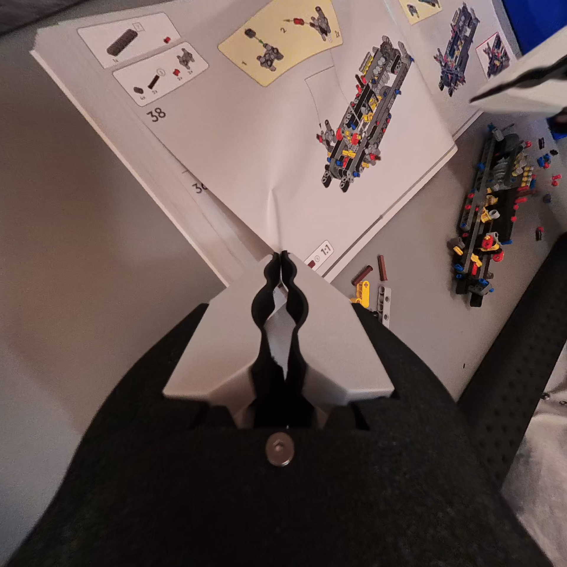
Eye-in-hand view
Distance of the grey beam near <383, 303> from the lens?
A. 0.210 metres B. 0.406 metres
A
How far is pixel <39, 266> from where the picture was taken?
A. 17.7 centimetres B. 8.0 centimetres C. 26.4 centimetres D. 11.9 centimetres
D
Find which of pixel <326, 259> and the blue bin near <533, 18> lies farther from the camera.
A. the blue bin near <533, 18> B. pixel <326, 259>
A
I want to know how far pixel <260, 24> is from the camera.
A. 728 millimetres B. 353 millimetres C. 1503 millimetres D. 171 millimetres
D
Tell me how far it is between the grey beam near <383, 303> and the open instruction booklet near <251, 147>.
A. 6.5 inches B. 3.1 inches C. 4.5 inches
A
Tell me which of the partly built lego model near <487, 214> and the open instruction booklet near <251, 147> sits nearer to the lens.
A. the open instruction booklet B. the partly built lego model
A
